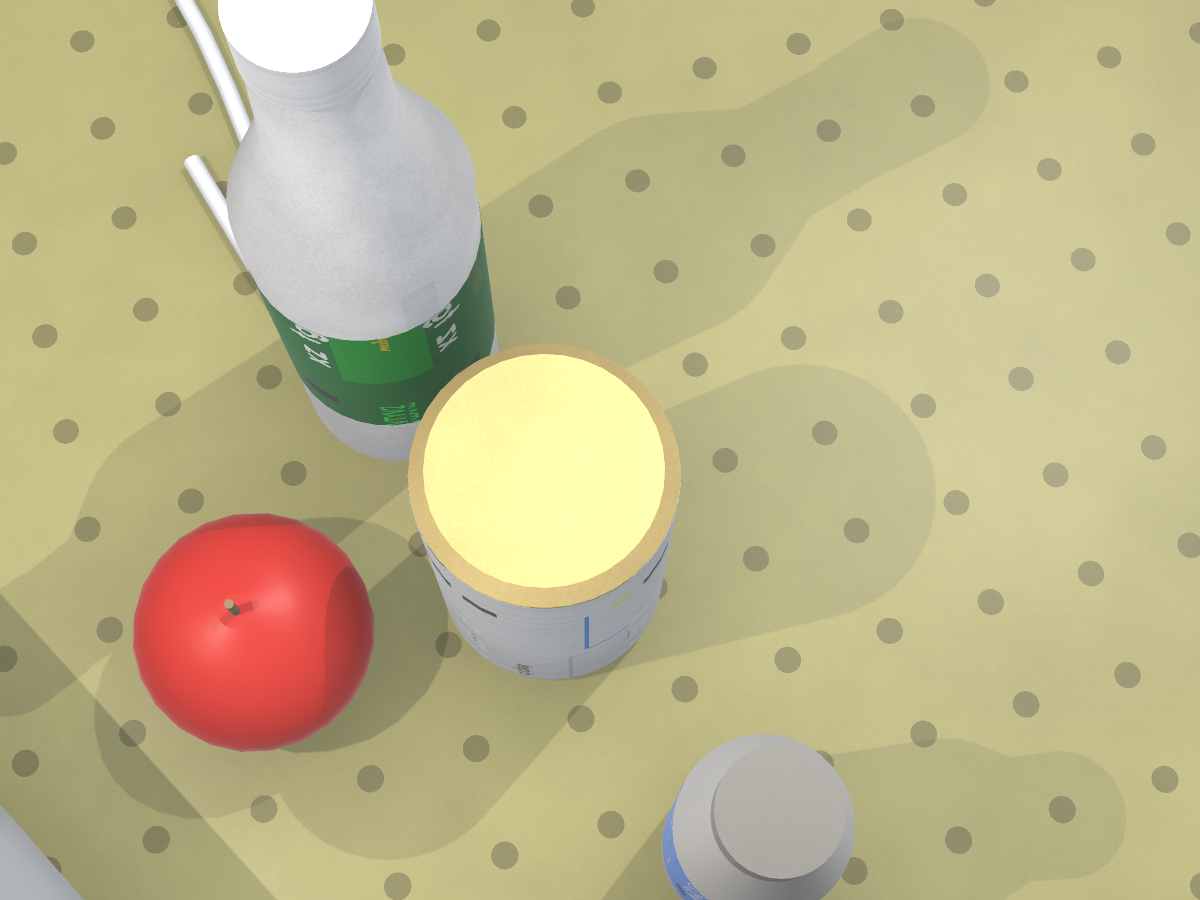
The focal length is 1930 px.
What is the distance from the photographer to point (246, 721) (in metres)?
0.518

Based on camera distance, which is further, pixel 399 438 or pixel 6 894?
pixel 399 438

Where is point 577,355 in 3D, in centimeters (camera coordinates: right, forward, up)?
(-0.5, 47.1, 2.3)

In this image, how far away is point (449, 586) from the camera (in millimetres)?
486

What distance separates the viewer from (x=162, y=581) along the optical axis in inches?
20.62

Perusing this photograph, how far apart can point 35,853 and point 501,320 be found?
20.9 centimetres

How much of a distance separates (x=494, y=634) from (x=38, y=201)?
221mm

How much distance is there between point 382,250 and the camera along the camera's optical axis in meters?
0.441

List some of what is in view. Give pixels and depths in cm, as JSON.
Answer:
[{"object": "can", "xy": [546, 507], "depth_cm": 45.9}]

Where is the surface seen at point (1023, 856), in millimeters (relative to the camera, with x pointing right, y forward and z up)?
(123, 558, -118)

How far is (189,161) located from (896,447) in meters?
0.239

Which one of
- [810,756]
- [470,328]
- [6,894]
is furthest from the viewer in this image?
[470,328]

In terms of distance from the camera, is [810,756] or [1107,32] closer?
[810,756]

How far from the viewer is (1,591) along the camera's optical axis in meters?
0.577

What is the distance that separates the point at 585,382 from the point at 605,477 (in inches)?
0.96

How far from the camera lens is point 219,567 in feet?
1.700

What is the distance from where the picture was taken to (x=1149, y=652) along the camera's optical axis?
0.575 m

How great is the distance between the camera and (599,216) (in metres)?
0.610
